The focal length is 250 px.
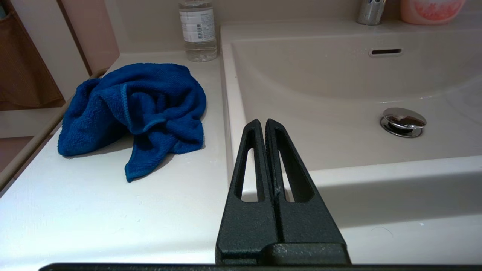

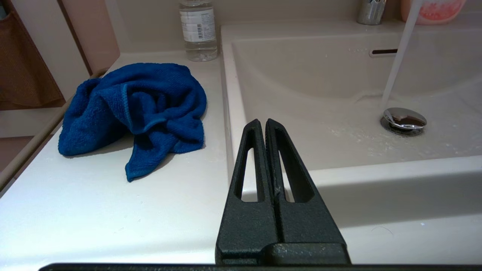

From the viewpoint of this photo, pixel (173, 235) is 19.0 cm away.
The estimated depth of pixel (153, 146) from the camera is 24.9 cm.
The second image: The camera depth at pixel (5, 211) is 21.0 cm.
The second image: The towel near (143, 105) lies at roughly 26.4 cm from the camera.
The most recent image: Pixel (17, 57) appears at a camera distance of 45.7 cm.
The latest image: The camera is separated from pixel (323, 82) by 46.7 cm.
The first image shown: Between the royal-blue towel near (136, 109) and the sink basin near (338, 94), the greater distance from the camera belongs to the sink basin.
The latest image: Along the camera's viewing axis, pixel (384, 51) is 45.7 cm out.
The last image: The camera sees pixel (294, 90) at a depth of 46.6 cm.
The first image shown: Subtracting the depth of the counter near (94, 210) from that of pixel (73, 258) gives -2.9 cm.
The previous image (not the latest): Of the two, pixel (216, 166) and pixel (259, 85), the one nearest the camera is pixel (216, 166).
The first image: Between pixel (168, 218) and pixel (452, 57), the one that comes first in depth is pixel (168, 218).
